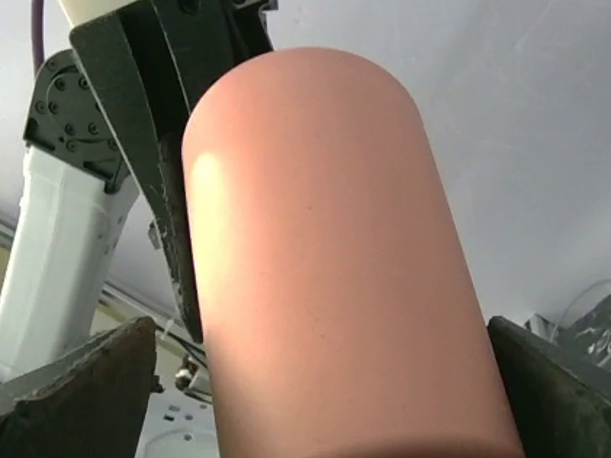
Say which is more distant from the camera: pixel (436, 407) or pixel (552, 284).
pixel (552, 284)
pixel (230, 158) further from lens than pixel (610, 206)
nope
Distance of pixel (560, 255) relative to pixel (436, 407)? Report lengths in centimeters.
~58.7 cm
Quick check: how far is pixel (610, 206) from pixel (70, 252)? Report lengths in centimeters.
~51.8 cm
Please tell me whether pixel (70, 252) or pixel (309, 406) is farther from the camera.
pixel (70, 252)
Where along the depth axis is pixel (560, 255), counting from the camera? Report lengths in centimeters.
~62.5 cm
